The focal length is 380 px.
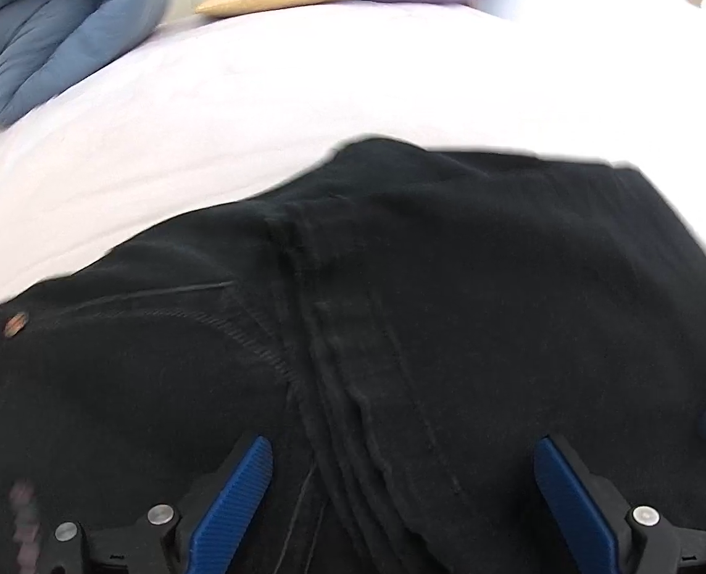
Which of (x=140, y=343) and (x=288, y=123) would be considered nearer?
(x=140, y=343)

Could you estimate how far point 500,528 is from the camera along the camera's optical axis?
93mm

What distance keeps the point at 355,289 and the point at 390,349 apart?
0.103ft

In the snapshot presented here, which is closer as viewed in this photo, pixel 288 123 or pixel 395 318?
pixel 395 318

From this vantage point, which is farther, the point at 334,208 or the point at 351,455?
the point at 334,208

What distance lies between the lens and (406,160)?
0.714ft

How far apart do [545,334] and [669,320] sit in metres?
0.079

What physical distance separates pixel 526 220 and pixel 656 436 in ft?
0.390

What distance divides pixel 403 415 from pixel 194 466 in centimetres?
7.6

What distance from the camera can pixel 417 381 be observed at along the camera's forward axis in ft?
0.429

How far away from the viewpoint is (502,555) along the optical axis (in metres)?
0.086

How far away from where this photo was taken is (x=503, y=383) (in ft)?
0.422

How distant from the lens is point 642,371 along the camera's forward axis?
0.127 meters

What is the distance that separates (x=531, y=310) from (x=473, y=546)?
98 mm

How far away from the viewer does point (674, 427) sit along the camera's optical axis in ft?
0.358

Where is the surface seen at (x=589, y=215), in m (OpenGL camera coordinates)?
(0.132, 0.044, -0.183)

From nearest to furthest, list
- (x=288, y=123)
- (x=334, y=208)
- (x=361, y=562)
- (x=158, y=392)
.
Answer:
(x=361, y=562), (x=158, y=392), (x=334, y=208), (x=288, y=123)

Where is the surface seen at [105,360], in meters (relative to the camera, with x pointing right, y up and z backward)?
(-0.110, -0.028, -0.139)

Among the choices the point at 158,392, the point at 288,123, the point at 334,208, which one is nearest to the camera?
the point at 158,392

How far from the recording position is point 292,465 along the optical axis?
4.43 inches

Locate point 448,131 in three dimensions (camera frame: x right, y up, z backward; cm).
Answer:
(7.3, 12.8, -28.3)

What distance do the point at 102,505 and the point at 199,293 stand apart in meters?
0.098

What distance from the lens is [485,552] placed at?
3.43 inches
